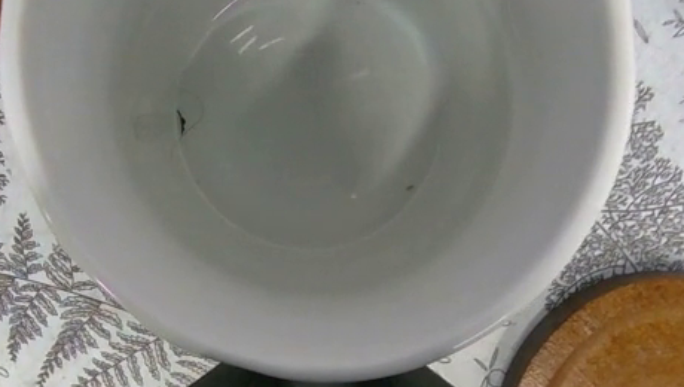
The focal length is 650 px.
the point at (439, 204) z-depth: 12.2 centimetres.
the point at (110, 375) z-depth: 20.6 centimetres.
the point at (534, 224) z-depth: 9.5 centimetres.
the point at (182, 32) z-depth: 12.2 centimetres.
